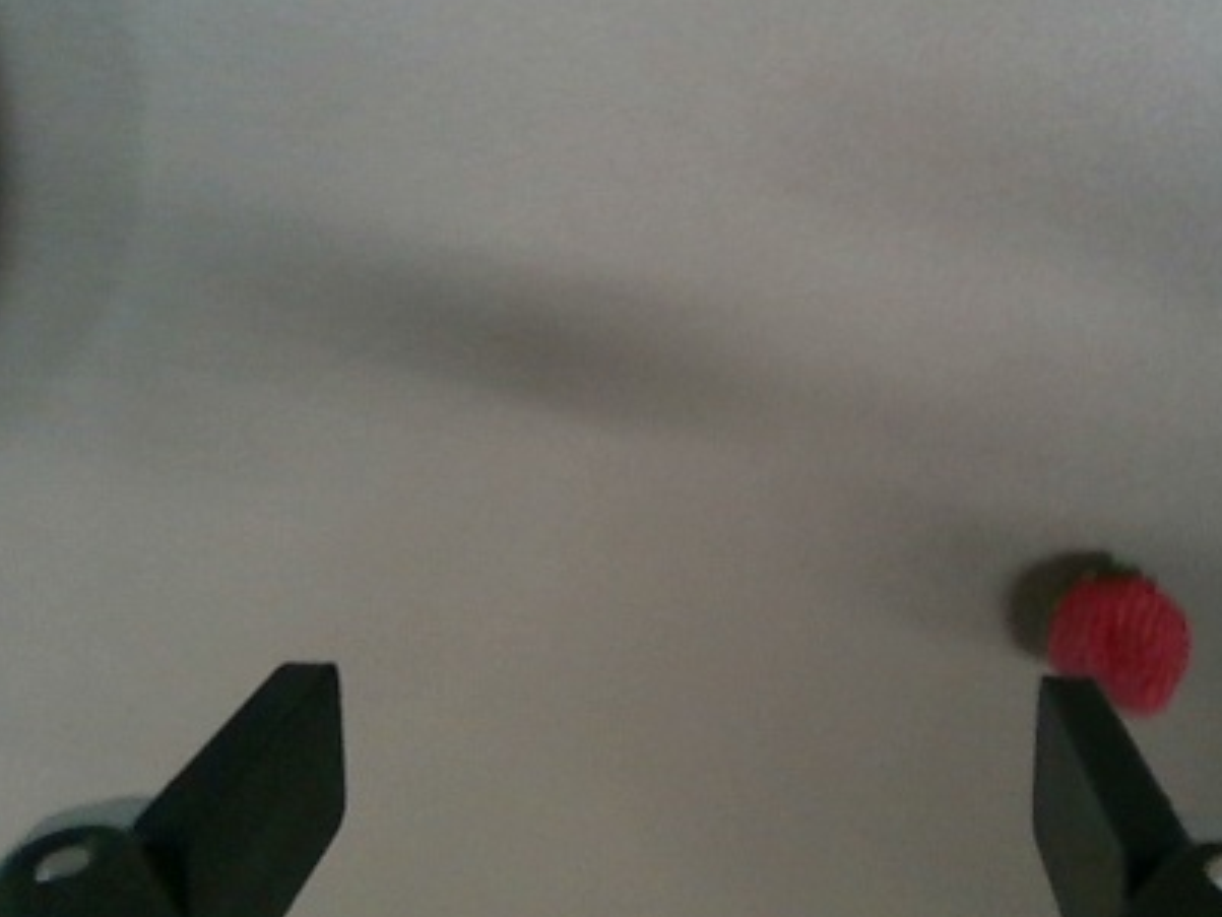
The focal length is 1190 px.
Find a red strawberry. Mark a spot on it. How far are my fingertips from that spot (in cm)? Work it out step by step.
Where the fingertips would meet: pixel (691, 739), depth ≈ 16.4 cm
Red strawberry: pixel (1116, 632), depth ≈ 26.6 cm
Ahead = object depth - fingertip depth = 26.6 - 16.4 = 10.2 cm
Right of the fingertips ≈ 9.0 cm
Down from the fingertips ≈ 1.4 cm
Distance = sqrt(ahead^2 + right^2 + down^2) = sqrt(10.2^2 + 9.0^2 + 1.4^2) = 13.7 cm
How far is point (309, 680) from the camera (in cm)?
14.1
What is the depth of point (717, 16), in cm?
25.1
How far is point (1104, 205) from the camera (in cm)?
25.9
